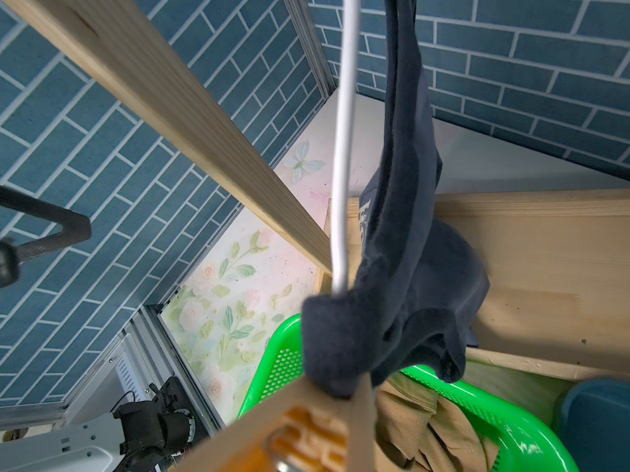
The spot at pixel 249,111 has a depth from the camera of 64.0 centimetres.
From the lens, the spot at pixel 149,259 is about 62.6 centimetres away.
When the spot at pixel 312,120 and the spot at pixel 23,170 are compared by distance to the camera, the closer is the spot at pixel 23,170.
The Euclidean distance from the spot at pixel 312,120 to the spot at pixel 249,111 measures 16.5 centimetres.
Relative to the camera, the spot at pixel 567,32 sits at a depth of 34.2 centimetres.
